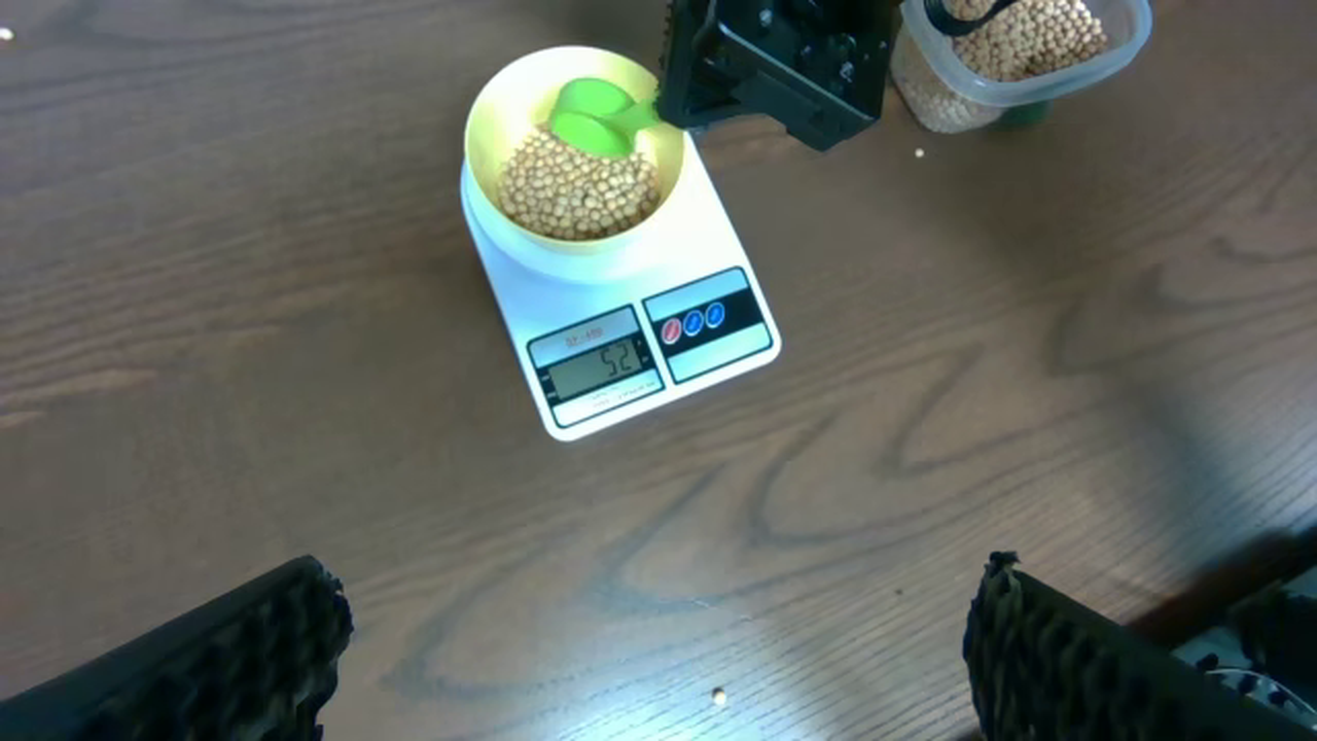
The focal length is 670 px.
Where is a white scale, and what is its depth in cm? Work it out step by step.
Location: (638, 336)
Opposite edges: (500, 310), (728, 221)
Span in pixels = √((728 − 500)² + (310 − 221)²) = 245 px
Actual span ≈ 15.0 cm
Depth = focal length × actual span ÷ span in pixels = 670 × 15.0 ÷ 245 = 41.0 cm
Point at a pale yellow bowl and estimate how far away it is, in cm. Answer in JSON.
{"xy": [515, 101], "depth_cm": 37.6}
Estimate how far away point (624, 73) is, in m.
0.371
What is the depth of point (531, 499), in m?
0.386
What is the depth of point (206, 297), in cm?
39.6
